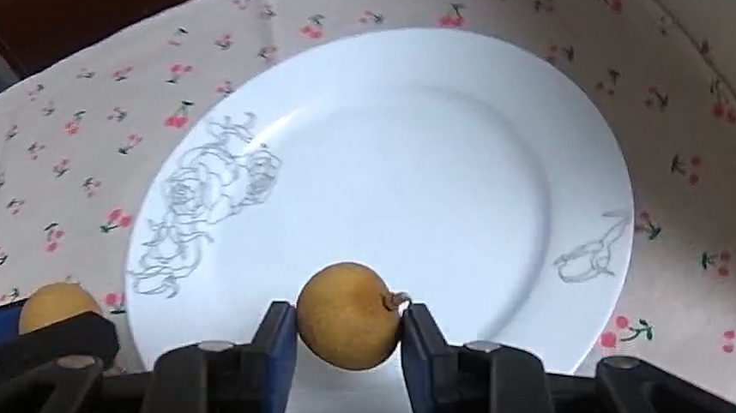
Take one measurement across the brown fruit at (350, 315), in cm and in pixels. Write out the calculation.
Physical span ≈ 2.3 cm
Edges: (320, 356), (379, 277)
Span in pixels = √((379 − 320)² + (356 − 277)²) = 99 px
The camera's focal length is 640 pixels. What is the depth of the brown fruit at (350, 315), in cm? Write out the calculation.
Depth = focal length × physical span / span in pixels = 640 × 2.3 / 99 = 14.9 cm
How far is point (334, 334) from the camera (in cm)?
14.0
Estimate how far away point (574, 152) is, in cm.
23.7
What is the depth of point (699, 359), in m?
0.181
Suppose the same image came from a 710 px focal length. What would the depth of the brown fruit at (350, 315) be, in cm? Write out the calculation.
Depth = focal length × physical span / span in pixels = 710 × 2.3 / 99 = 16.5 cm
